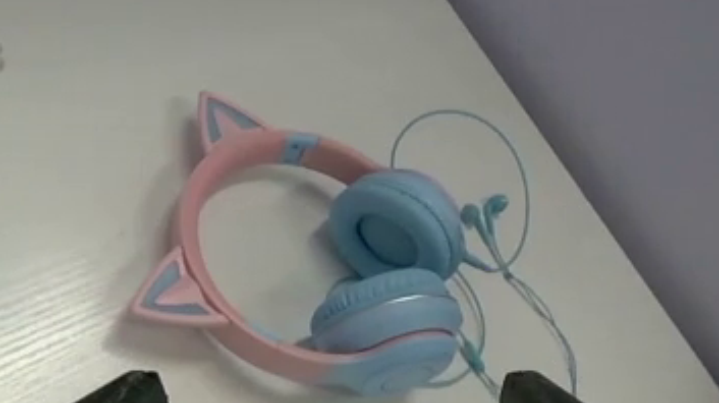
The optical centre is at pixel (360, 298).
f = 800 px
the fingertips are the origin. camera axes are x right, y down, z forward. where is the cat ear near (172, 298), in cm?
(-9.5, -1.6, 27.8)
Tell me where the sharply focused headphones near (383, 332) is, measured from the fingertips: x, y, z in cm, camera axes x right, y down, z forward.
(1.9, 0.3, 29.8)
